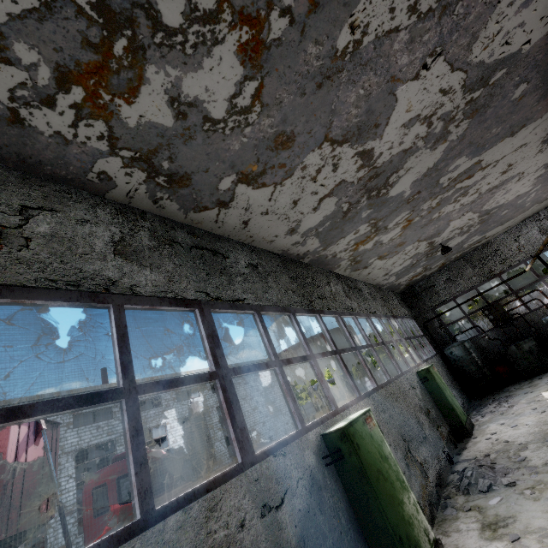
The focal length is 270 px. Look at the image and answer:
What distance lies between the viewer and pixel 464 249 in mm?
15516

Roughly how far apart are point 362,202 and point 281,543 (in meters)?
6.97

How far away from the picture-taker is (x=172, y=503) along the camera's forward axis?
8.91 feet

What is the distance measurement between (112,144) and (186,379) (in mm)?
3348

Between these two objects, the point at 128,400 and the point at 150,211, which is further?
the point at 150,211

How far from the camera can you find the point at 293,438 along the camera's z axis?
4.33 metres

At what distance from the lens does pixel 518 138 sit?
7.71 m

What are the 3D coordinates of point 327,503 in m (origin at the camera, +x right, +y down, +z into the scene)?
(0.79, 3.37, 4.02)

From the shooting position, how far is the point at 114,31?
285cm

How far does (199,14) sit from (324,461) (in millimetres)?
6309

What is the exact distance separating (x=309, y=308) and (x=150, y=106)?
18.2 feet

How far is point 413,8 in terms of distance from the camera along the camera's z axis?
3.79 metres

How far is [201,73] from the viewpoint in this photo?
3.46 m

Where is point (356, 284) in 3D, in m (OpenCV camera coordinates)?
(3.64, 0.47, 12.05)

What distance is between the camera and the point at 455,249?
1477 centimetres

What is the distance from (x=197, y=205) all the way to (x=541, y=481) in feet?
28.7

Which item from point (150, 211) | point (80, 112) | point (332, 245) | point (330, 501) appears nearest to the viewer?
point (80, 112)

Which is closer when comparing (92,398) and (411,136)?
(92,398)

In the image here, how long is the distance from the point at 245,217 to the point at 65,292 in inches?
146

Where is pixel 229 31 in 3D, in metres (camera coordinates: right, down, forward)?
(-0.52, -2.85, 3.22)

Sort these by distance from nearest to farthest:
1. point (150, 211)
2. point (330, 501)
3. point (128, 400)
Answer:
point (128, 400), point (330, 501), point (150, 211)

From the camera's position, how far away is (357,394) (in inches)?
262
